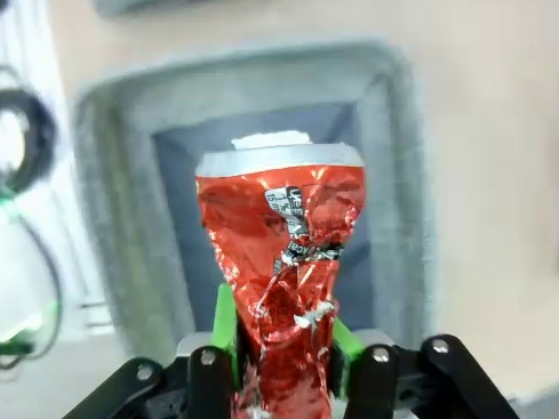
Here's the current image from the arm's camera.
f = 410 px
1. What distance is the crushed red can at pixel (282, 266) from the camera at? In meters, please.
About 0.113 meters.
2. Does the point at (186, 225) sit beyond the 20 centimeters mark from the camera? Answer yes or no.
yes
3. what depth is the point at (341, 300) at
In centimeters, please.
That's 34.4 centimeters.
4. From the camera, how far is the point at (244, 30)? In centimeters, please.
Somewhere near 30.5 centimeters.
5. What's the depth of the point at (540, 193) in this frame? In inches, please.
Somewhere near 12.7 inches.
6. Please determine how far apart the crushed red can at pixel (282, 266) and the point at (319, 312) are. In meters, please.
Roughly 0.018 meters in a straight line.
